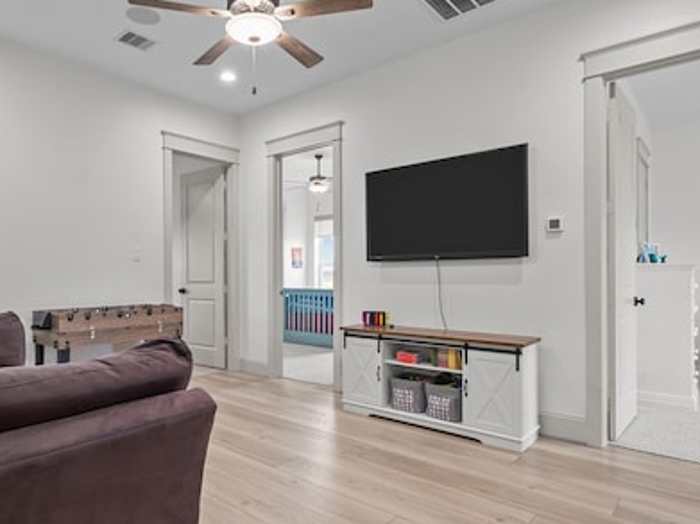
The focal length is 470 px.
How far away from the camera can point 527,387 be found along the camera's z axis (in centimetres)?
330

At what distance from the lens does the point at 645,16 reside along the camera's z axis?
3.33 m

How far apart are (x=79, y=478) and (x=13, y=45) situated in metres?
4.19

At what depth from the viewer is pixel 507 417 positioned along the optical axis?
3234 mm

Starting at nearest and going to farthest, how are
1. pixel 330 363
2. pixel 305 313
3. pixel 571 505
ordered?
pixel 571 505, pixel 330 363, pixel 305 313

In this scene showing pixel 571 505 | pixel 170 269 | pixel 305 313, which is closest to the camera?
pixel 571 505

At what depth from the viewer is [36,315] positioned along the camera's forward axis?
12.1 ft

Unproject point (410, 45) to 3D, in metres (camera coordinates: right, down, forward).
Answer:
(0.48, -1.81, 4.20)

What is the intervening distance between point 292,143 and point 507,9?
236 cm

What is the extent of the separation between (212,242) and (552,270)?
13.0 feet

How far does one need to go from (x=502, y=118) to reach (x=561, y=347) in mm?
1769

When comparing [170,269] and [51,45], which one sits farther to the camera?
[170,269]

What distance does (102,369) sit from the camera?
53.1 inches

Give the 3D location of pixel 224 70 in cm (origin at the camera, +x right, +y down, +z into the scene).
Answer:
(-121, -180, 446)

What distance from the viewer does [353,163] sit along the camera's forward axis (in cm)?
469

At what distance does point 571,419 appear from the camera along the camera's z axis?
11.2 ft

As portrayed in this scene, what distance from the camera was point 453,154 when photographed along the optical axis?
407cm

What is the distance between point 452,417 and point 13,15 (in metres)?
4.45

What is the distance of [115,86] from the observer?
4543mm

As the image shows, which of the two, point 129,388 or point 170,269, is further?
point 170,269

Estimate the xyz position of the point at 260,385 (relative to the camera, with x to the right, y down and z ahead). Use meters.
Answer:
(-0.97, 1.32, 4.84)

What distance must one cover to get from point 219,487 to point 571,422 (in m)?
2.45

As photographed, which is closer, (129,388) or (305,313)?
(129,388)
